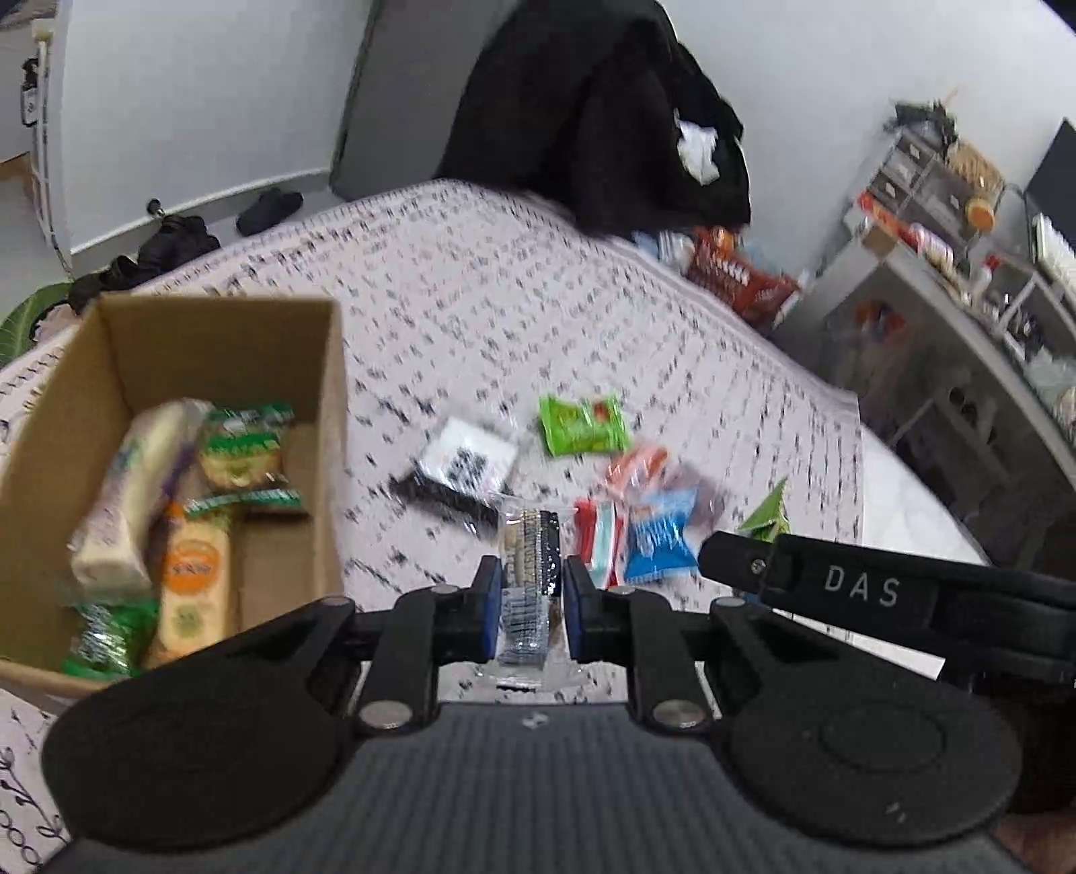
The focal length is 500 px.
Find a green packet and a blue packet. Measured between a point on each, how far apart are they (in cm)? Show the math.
Green packet: at (588, 426), depth: about 34.8 cm
Blue packet: at (659, 550), depth: about 29.2 cm
Offset across the image: about 8.6 cm
Depth offset = 34.8 - 29.2 = 5.6 cm
Total distance = sqrt(offset across the image^2 + depth offset^2) = sqrt(8.6^2 + 5.6^2) = 10.3 cm
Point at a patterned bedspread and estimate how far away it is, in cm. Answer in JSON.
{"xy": [476, 302], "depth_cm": 43.2}
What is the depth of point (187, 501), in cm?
22.4
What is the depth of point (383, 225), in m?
0.471
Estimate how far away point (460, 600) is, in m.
0.105
